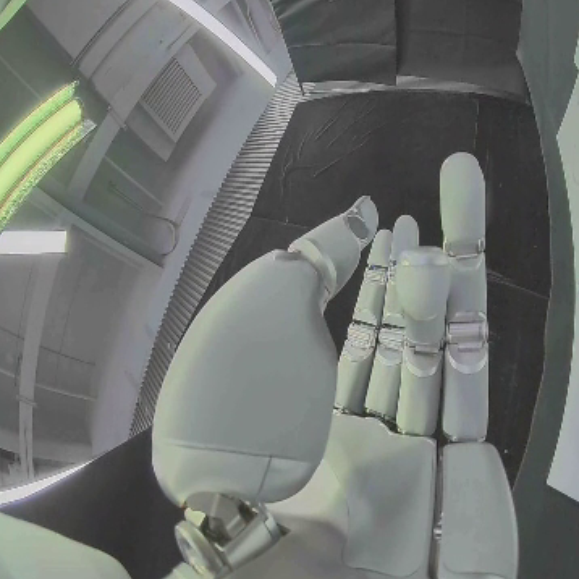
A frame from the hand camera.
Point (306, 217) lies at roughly 101.1 cm from the camera.
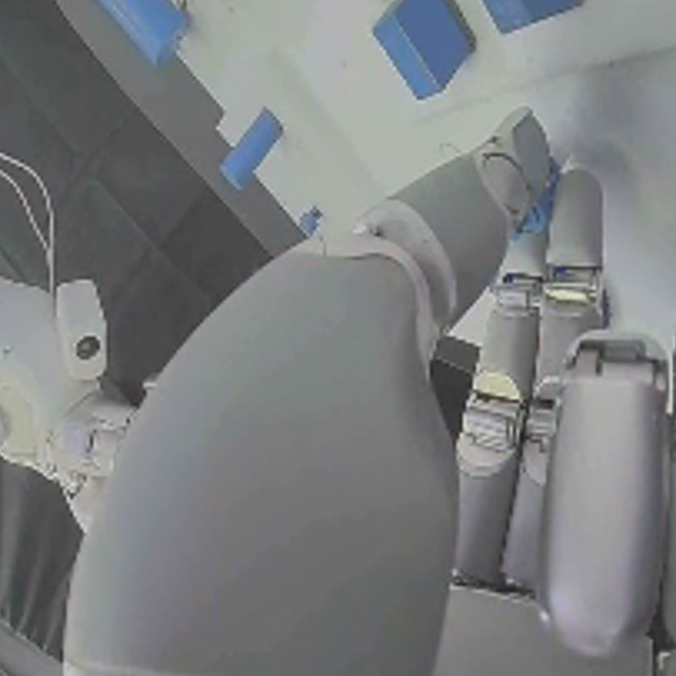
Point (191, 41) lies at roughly 28.6 cm from the camera.
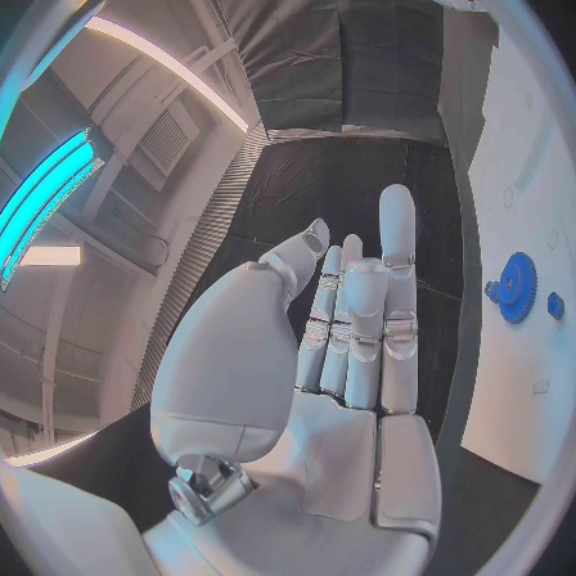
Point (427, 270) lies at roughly 64.4 cm from the camera.
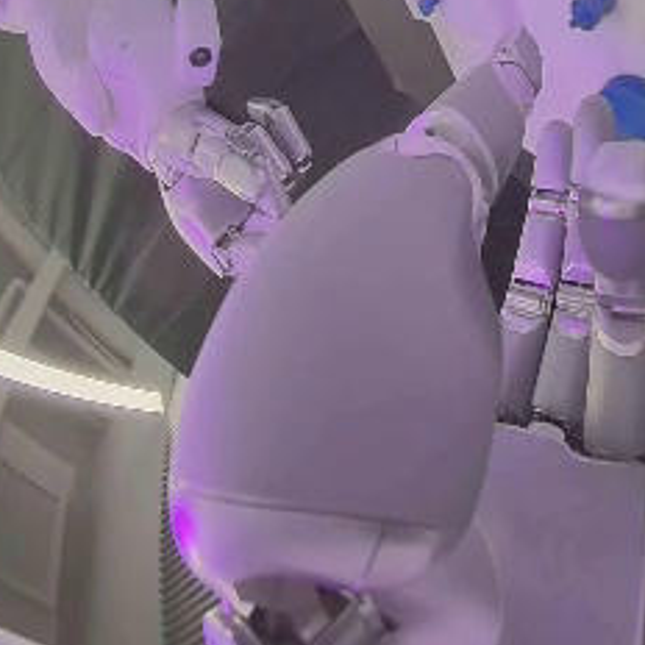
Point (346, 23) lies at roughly 114.1 cm from the camera.
